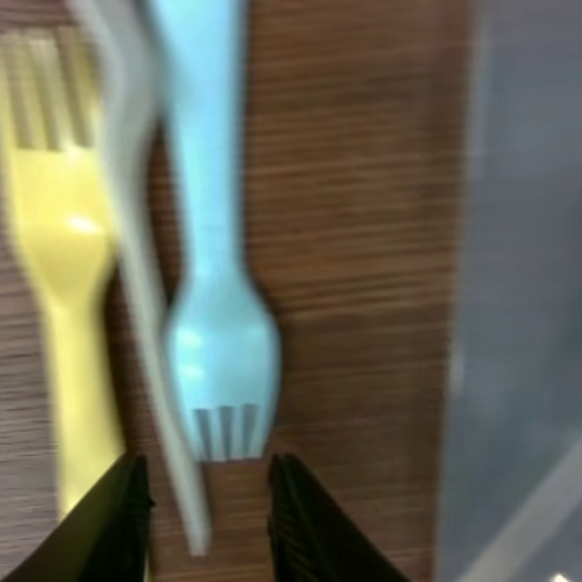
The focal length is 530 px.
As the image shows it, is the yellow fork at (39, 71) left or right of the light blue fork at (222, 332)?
left
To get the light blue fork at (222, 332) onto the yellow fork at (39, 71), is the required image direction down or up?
up
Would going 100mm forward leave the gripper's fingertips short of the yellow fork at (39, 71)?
no
